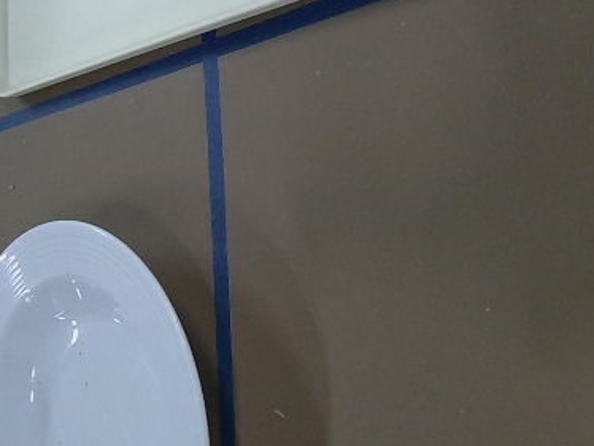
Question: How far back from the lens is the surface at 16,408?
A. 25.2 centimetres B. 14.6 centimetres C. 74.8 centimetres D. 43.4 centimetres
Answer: D

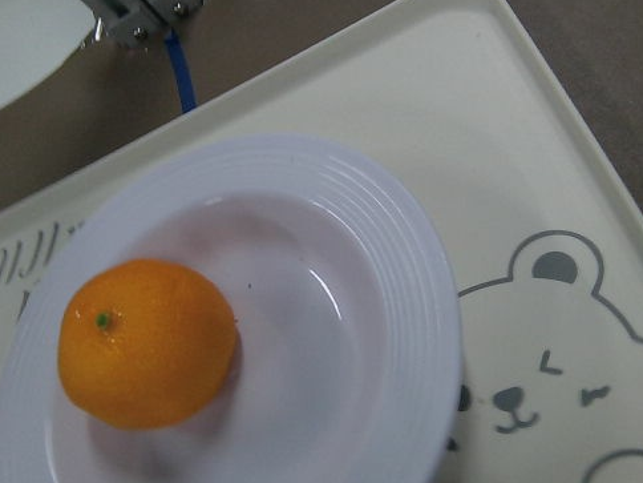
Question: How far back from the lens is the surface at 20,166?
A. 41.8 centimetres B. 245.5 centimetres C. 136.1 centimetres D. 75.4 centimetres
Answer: A

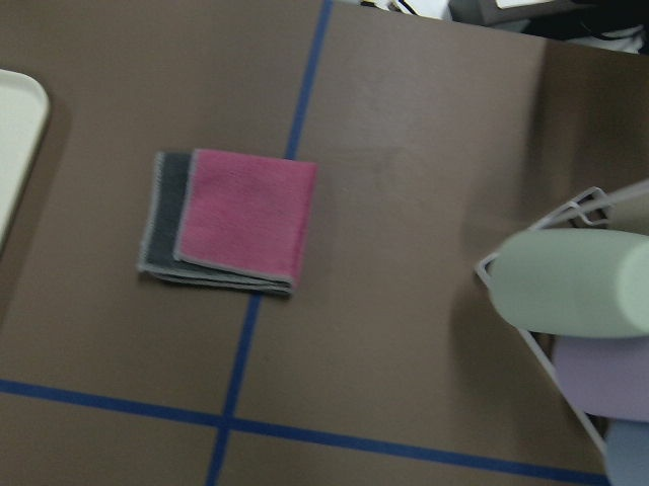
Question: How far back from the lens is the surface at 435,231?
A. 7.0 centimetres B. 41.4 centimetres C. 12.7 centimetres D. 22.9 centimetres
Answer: B

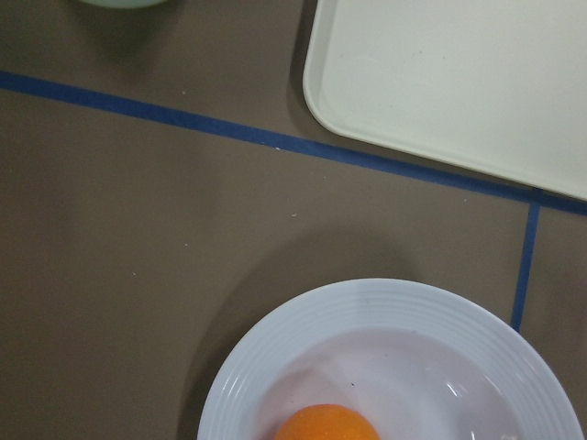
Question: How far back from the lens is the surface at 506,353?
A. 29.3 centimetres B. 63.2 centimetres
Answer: A

